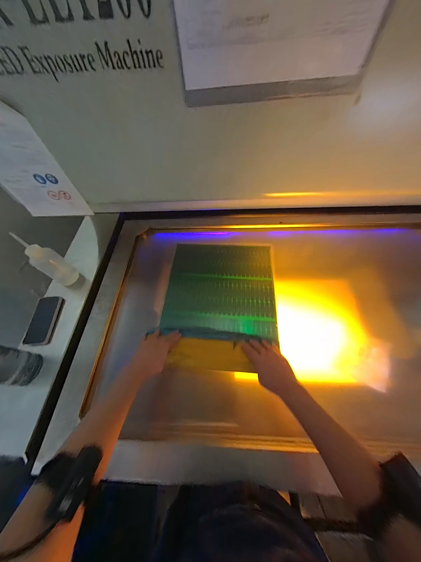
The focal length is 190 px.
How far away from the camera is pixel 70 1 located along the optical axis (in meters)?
0.28

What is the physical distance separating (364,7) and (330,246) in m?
0.93

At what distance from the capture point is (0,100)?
0.38 metres

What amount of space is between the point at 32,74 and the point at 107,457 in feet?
2.29

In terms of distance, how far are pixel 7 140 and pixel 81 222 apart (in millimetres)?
426

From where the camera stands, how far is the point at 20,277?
106.2cm

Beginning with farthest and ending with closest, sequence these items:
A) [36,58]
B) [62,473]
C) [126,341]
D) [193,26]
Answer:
1. [126,341]
2. [36,58]
3. [193,26]
4. [62,473]

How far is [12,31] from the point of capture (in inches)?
12.01

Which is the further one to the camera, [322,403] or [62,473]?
[322,403]

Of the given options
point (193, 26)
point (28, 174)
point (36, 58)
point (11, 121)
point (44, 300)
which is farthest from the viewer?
point (44, 300)

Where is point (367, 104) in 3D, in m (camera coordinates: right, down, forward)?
(0.535, -0.600, 0.656)

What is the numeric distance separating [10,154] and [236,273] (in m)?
0.70

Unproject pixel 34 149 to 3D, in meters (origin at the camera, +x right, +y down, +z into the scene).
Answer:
(-0.418, -0.312, 0.457)

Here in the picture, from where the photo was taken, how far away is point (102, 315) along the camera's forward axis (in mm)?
653

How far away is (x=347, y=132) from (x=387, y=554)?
1.03 metres

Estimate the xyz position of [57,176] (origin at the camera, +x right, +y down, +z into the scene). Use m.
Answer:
(-0.408, -0.279, 0.511)

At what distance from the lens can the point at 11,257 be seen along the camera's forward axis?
3.284ft

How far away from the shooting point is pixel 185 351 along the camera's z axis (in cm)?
54.2

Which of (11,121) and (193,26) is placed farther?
(11,121)

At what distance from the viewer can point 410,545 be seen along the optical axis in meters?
0.23

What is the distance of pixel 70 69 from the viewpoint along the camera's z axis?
33.8 centimetres

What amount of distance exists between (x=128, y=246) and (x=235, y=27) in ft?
2.30

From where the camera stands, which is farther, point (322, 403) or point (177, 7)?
point (322, 403)
